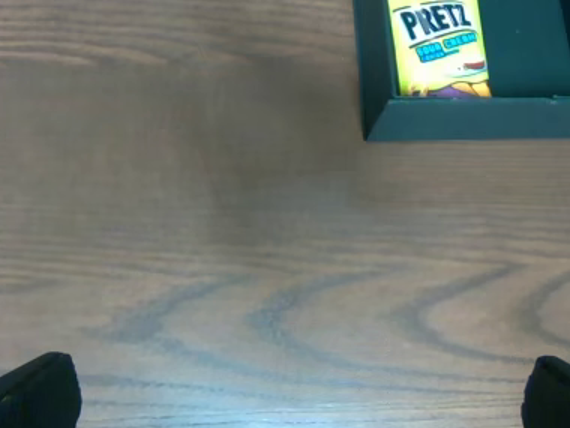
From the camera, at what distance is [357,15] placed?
0.418m

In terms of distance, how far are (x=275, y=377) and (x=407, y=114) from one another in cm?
21.4

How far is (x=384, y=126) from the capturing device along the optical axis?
371 mm

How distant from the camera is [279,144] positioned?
0.399 metres

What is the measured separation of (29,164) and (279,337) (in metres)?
0.238

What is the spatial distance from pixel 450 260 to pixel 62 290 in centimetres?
29.9

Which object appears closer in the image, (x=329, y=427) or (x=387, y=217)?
(x=329, y=427)

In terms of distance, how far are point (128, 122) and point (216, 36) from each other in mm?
106

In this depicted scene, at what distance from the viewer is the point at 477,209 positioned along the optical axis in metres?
0.394

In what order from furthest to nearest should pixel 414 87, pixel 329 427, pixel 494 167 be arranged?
pixel 494 167, pixel 414 87, pixel 329 427

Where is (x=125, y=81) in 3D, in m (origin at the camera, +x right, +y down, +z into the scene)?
(-0.133, -0.110, 0.406)

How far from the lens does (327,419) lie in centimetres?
35.5

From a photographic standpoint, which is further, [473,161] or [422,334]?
[473,161]

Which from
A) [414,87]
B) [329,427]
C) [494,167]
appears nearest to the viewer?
[329,427]

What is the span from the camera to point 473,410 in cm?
36.0

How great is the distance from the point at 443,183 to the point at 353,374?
0.552 ft

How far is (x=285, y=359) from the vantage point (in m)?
0.363

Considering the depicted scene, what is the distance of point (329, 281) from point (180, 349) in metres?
0.122

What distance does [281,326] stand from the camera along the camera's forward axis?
14.49 inches

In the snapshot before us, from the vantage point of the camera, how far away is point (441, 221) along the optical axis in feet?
1.283

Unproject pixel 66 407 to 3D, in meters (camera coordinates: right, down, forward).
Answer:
(-0.042, 0.037, 0.094)

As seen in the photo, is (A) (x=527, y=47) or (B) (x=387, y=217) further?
(A) (x=527, y=47)

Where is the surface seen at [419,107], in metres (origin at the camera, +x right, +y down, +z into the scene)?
(0.093, -0.074, 0.336)
